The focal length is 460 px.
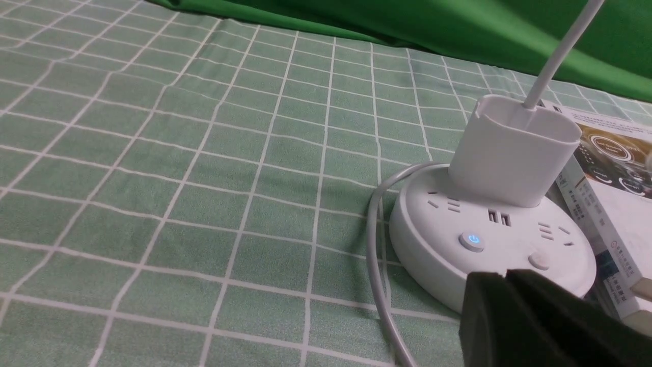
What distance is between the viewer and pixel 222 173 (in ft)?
1.160

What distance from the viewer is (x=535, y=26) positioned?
0.581 meters

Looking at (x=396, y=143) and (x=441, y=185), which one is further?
(x=396, y=143)

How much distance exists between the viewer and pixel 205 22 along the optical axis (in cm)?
59.5

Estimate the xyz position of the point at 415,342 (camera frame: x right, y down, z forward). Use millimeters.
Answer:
(49, 86, 260)

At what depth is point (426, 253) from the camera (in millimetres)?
282

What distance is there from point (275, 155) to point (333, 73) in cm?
19.1

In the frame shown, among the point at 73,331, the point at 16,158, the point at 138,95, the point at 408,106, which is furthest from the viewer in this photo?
the point at 408,106

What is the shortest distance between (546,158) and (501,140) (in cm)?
3.2

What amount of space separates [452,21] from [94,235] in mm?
503

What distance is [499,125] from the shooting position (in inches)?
11.63

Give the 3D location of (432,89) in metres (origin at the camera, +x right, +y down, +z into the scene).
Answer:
(0.124, -0.118, 0.545)

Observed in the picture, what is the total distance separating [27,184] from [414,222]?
0.259 meters

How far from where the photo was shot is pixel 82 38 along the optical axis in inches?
19.73

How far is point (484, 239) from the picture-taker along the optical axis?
11.51 inches

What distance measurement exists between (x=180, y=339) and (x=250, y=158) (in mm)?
172

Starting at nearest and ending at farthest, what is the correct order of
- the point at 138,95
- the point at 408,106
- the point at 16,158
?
1. the point at 16,158
2. the point at 138,95
3. the point at 408,106

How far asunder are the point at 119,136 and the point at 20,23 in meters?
0.260

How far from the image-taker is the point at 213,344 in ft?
0.782

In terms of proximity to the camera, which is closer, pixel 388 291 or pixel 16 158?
pixel 388 291

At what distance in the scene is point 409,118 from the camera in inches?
18.75

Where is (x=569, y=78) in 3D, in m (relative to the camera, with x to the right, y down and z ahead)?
(0.324, -0.149, 0.622)

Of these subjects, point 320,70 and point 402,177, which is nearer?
point 402,177
